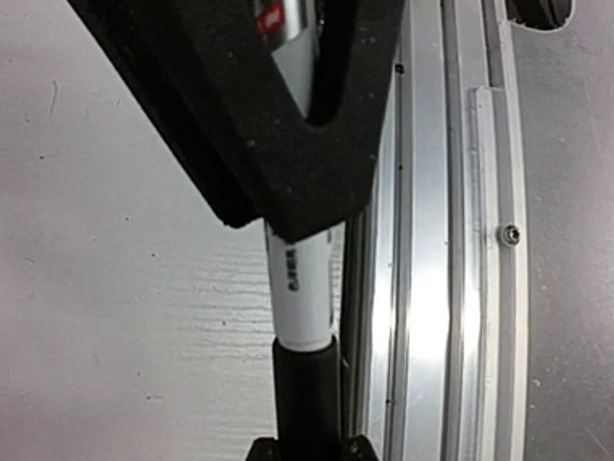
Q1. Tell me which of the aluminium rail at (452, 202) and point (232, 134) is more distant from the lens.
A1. The aluminium rail at (452, 202).

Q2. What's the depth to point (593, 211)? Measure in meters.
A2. About 0.301 m.

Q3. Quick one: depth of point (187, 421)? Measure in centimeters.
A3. Roughly 23.1 cm from the viewpoint.

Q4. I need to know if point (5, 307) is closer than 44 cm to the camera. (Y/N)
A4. Y

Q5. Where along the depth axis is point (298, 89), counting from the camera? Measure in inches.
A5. Looks like 2.9 in.

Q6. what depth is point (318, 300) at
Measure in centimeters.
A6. Approximately 8.3 cm.

